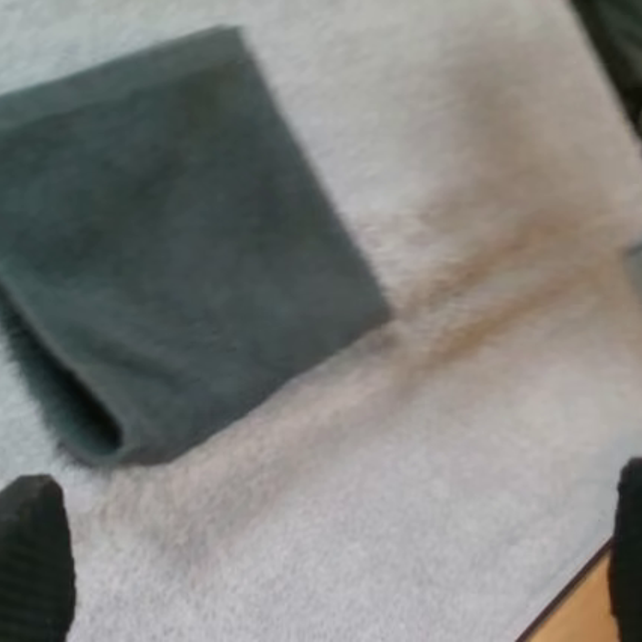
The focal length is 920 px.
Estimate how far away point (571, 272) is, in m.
0.53
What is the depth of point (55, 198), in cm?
33.0
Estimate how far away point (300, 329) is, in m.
0.38
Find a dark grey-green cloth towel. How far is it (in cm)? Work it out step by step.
Position in the image: (136, 201)
Opposite edges: (59, 81), (242, 413)
Span in pixels = sqrt((242 - 59)**2 + (413 - 81)**2) = 379 px
True span ~ 14.3 cm
Depth = focal length * true span / span in pixels = 920 * 14.3 / 379 = 34.7 cm
